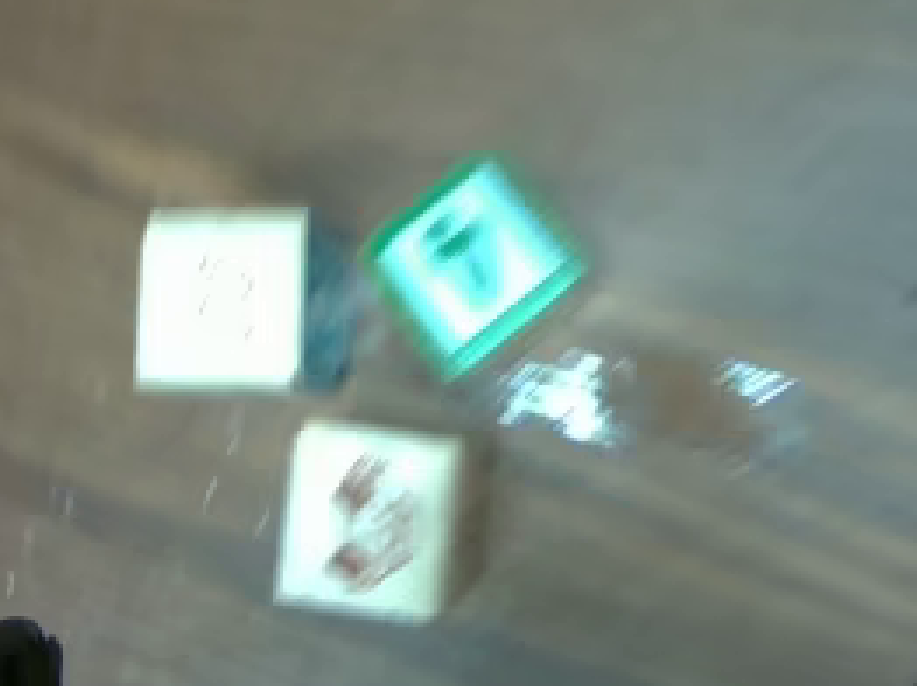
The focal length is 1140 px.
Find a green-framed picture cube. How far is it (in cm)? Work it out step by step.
Position in the image: (474, 260)
Opposite edges: (420, 202), (524, 330)
Size in pixels = sqrt((524 - 420)**2 + (330 - 202)**2) = 165 px
True size ~ 2.9 cm
Distance from the camera = focal length * true size / size in pixels = 1140 * 2.9 / 165 = 20.0 cm
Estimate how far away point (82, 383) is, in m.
0.238
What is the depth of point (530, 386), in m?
0.226
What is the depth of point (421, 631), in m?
0.223
